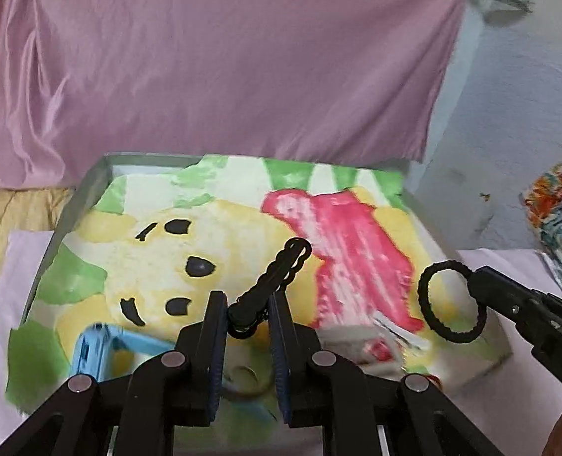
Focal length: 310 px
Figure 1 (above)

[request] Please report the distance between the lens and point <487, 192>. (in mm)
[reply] 1059 mm
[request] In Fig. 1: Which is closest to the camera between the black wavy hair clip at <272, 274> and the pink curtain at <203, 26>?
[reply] The black wavy hair clip
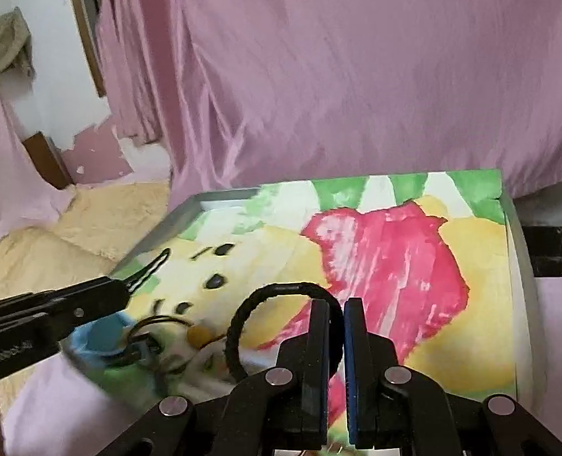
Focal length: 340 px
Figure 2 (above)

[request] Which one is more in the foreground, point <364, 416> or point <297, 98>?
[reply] Point <364, 416>
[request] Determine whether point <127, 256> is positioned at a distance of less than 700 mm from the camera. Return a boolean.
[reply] True
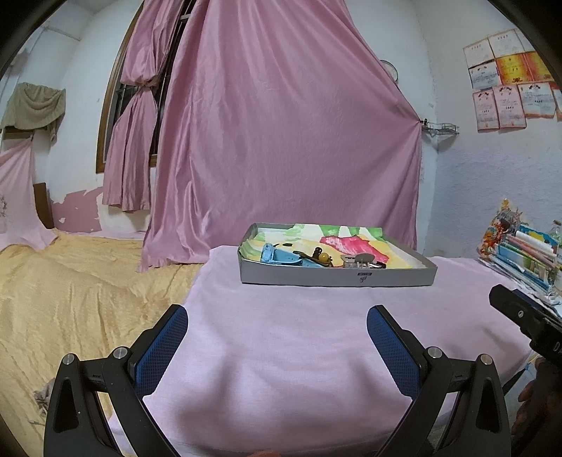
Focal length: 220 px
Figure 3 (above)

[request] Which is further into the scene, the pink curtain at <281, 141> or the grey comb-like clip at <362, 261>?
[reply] The pink curtain
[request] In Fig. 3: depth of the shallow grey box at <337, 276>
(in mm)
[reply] 302 mm
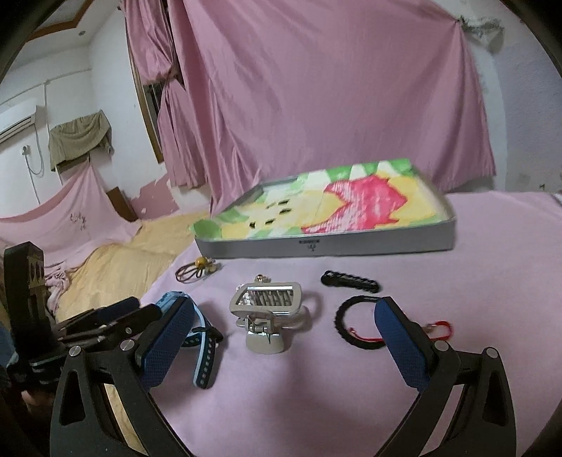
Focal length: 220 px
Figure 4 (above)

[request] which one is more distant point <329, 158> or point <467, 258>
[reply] Point <329, 158>
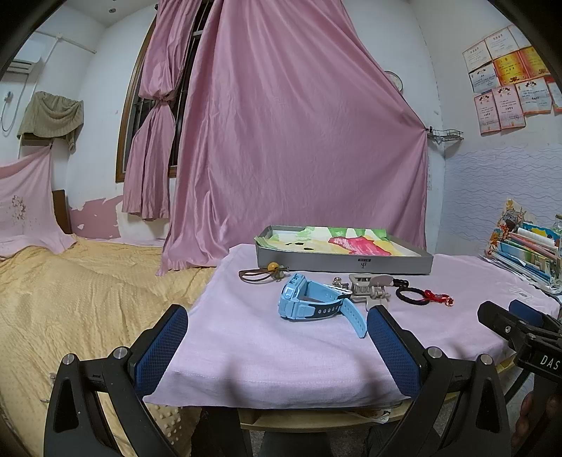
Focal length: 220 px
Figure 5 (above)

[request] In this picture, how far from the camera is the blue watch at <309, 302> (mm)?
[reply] 212 mm
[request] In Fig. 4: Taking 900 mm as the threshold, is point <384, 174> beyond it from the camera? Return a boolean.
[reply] False
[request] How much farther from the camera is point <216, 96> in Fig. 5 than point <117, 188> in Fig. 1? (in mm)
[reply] 753 mm
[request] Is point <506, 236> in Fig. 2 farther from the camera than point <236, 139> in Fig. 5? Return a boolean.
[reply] False
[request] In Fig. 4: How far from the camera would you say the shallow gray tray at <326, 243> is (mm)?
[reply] 227 mm
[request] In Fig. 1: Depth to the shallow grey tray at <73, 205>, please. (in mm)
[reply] 199 mm
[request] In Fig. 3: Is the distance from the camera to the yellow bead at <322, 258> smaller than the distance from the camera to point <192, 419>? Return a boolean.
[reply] False
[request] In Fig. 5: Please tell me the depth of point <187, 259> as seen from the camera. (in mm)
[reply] 953 mm
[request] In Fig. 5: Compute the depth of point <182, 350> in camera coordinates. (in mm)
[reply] 160 mm
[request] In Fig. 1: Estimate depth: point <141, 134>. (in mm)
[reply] 750 mm
